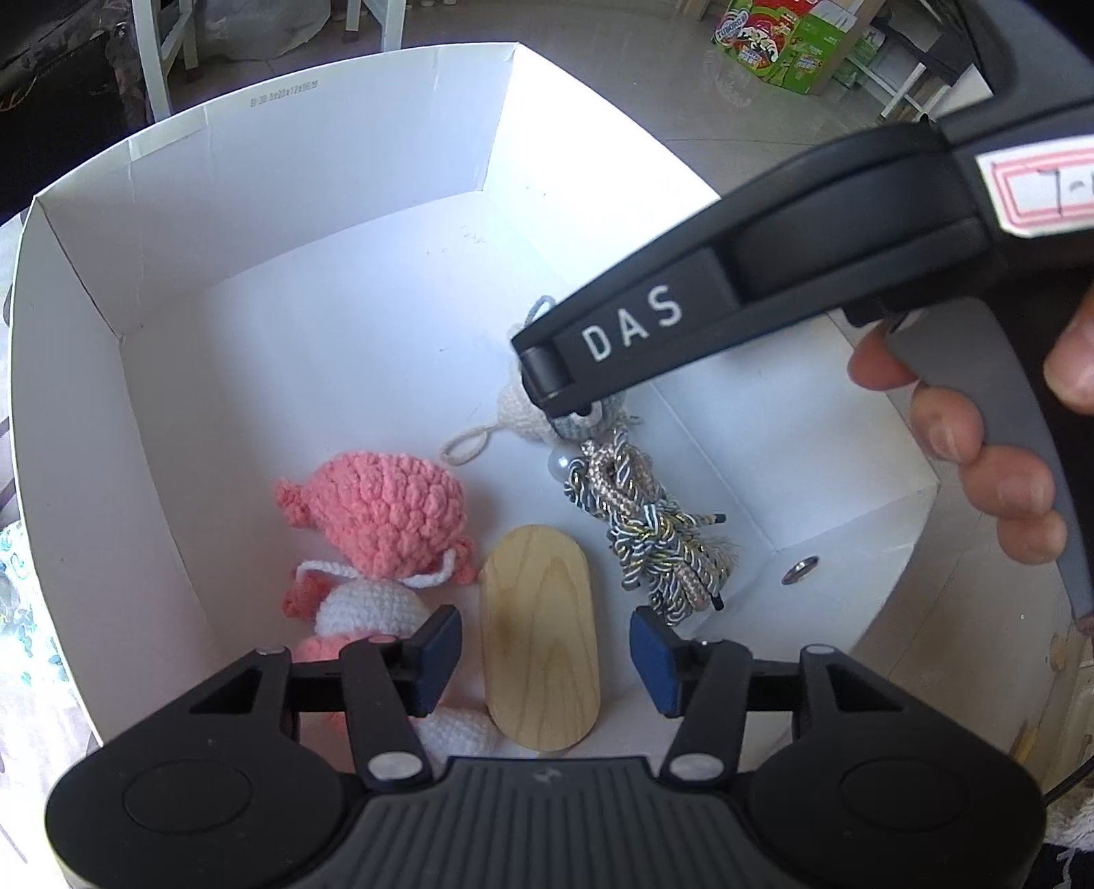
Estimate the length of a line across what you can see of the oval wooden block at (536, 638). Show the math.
Actual size: about 4.5 cm
Edge pixels: (482, 642), (594, 635)
Size in the image = sqrt((594 - 482)^2 + (642 - 635)^2) = 112 px
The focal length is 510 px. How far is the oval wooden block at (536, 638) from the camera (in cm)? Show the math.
Distance from the camera = focal length * actual size / size in the image = 510 * 4.5 / 112 = 20.5 cm
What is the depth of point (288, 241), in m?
0.24
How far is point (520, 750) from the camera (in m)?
0.19
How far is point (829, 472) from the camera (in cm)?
20.4
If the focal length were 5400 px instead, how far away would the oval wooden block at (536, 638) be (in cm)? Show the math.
Distance from the camera = focal length * actual size / size in the image = 5400 * 4.5 / 112 = 217.0 cm
